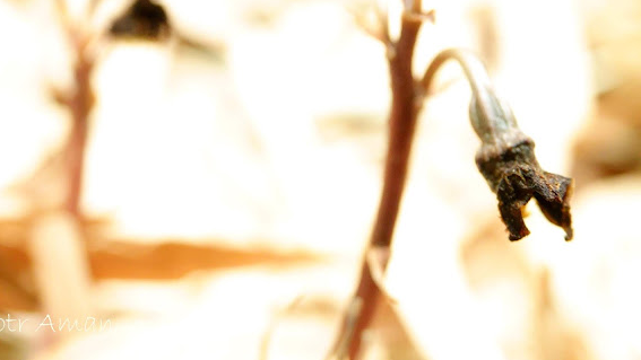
- the curved stem seen at <477, 88> z-depth: 2.4 inches
- depth reading for the brown stem seen at <79, 124>: 3.4 inches
- camera depth of the point at <282, 203>: 3.5 inches
- depth of the point at <202, 156>: 3.6 inches
- the point at <79, 231> depth (from camera): 3.4 inches
- straight-line distance the curved stem seen at <477, 88> to the brown stem seen at <79, 124>: 1.3 inches
